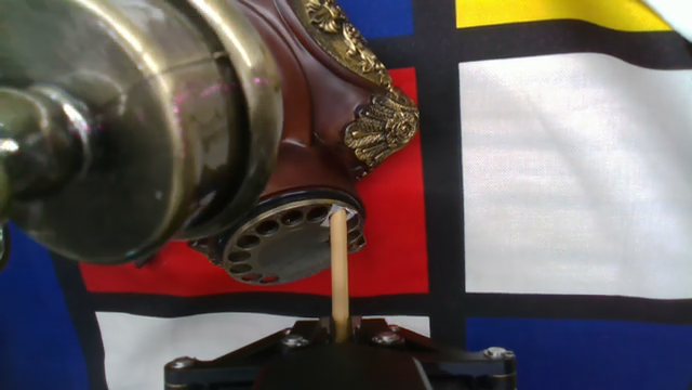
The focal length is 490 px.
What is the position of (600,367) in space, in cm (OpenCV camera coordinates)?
(18.7, 13.2, 36.5)

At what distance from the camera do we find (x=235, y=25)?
9.0cm

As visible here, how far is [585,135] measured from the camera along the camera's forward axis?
30.9 cm

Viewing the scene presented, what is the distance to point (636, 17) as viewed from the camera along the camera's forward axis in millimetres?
260

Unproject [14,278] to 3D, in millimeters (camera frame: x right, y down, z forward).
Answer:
(-302, 80, 441)

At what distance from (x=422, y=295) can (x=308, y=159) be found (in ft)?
0.53

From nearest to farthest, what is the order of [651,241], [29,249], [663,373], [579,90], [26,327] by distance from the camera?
1. [579,90]
2. [651,241]
3. [663,373]
4. [29,249]
5. [26,327]

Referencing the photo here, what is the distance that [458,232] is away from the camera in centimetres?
34.7

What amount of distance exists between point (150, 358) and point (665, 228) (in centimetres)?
42.3

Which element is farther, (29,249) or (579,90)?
(29,249)

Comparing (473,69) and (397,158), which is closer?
(473,69)

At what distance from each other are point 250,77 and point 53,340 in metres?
0.48

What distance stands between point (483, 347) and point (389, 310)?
3.04 inches

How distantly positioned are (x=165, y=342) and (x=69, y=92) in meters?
0.40

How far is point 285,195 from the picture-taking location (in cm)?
24.9

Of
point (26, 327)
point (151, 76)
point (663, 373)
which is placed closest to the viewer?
point (151, 76)

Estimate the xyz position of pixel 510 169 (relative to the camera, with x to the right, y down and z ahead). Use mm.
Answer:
(108, -14, 325)

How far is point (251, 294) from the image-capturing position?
0.40m

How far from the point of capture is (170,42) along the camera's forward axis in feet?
0.26

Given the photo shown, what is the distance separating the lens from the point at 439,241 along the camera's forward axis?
0.35m

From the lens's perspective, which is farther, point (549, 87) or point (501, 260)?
point (501, 260)

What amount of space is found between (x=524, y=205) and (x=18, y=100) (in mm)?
310

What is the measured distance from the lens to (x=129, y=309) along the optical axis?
0.43 metres
